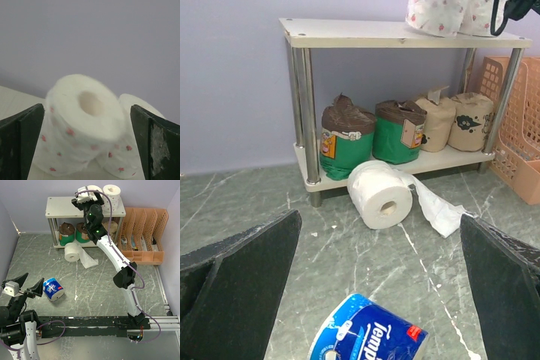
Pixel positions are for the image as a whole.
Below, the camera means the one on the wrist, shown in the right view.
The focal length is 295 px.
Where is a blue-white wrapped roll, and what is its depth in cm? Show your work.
Pixel: (373, 333)
Opposite edges: (320, 327), (419, 327)
Span in the image = 419 - 320 = 99 px
True span: about 11.8 cm
Distance = focal length * true span / span in the image = 295 * 11.8 / 99 = 35.2 cm
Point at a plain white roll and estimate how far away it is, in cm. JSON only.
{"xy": [380, 202], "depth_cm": 57.1}
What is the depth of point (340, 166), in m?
0.631
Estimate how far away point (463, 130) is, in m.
0.743
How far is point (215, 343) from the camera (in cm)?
8.0
